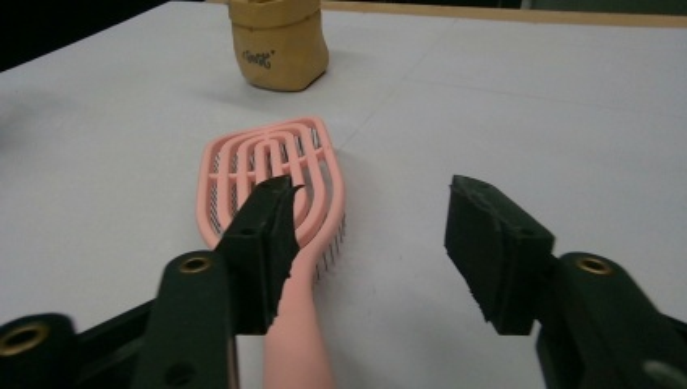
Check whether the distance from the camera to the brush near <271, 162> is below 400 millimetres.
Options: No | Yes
Yes

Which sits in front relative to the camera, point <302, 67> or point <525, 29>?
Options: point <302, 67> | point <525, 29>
point <302, 67>

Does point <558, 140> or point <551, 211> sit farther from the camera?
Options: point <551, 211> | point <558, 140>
point <558, 140>

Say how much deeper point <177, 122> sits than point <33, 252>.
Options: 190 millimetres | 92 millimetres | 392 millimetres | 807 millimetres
92 millimetres

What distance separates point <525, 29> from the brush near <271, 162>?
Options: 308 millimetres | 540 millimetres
308 millimetres

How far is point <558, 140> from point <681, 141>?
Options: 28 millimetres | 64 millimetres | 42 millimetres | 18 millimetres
64 millimetres

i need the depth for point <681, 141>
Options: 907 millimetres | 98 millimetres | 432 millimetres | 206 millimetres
206 millimetres

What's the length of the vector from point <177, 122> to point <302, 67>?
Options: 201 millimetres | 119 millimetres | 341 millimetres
119 millimetres

